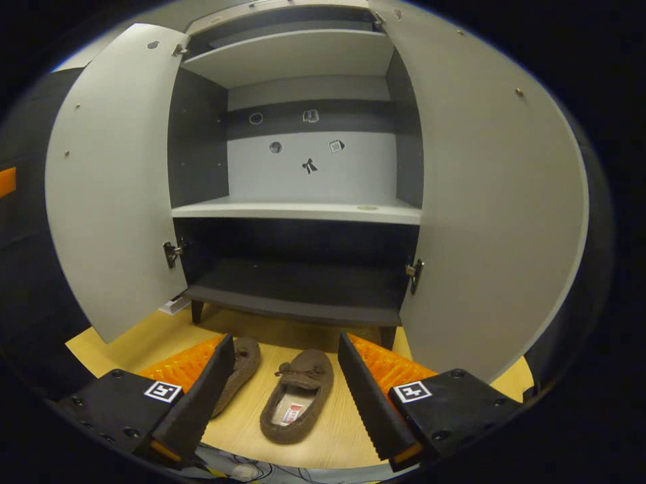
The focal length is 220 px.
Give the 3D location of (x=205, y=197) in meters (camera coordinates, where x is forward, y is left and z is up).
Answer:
(0.483, 0.299, 0.133)

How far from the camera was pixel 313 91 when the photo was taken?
47.8 centimetres

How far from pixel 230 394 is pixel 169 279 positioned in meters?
0.28

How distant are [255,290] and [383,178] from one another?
1.518 feet

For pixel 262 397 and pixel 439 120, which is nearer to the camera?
pixel 439 120

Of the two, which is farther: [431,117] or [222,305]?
[222,305]

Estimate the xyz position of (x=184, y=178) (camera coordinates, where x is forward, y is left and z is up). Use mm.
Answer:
(390, 304, 168)

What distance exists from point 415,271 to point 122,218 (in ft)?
1.58

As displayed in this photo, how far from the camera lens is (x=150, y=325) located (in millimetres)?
381

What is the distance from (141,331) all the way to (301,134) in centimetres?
74.6

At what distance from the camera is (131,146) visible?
0.722 ft

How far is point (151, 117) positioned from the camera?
24.1cm

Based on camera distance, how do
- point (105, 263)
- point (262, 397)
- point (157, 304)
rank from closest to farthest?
point (105, 263) < point (262, 397) < point (157, 304)

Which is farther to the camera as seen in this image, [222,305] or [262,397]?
[222,305]

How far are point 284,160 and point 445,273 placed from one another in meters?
0.52

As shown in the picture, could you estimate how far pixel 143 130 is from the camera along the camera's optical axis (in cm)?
23.5

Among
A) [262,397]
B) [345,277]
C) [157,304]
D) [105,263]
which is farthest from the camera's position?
[345,277]

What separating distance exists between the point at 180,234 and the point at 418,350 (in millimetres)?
506

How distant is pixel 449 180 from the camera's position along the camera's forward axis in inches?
8.46

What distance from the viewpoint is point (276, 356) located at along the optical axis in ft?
1.22

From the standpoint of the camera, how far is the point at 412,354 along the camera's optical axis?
10.39 inches

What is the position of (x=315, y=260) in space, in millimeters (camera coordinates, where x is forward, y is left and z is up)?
(600, 21, -59)

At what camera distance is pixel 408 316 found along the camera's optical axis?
1.040 ft
